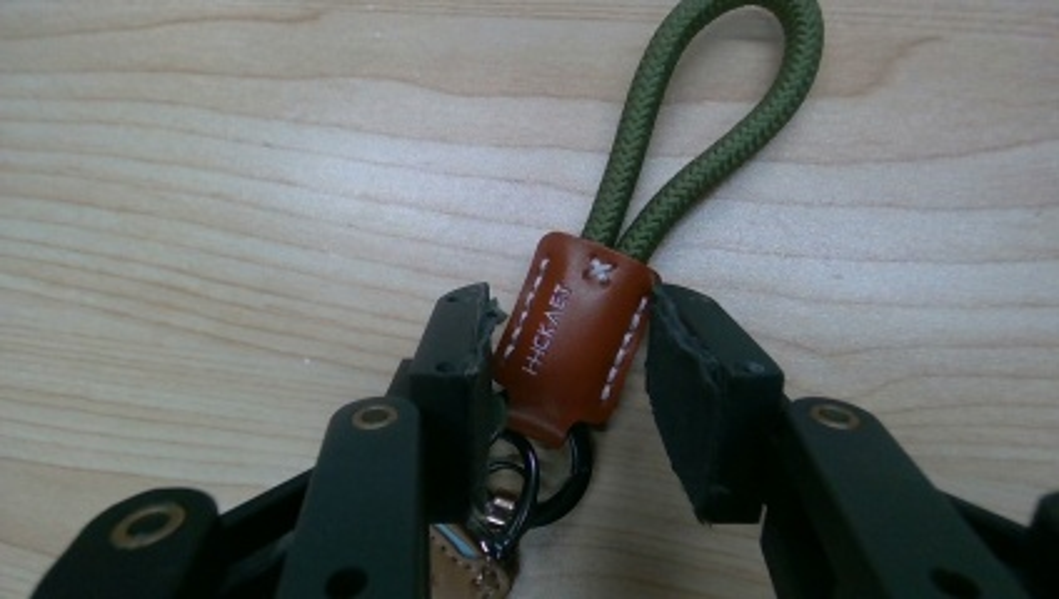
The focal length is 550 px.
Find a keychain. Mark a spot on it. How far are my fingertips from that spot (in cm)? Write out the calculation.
Where the fingertips would meet: at (571, 330), depth ≈ 11.2 cm
Keychain: at (563, 353), depth ≈ 10.3 cm
Ahead = object depth - fingertip depth = 10.3 - 11.2 = -0.9 cm
Right of the fingertips ≈ -0.2 cm
Down from the fingertips ≈ 0.4 cm
Straight-line distance = sqrt(ahead^2 + right^2 + down^2) = sqrt((-0.9)^2 + (-0.2)^2 + 0.4^2) = 1.0 cm
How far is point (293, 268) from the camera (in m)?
0.13
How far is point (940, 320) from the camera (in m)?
0.10
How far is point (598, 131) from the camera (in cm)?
11.8
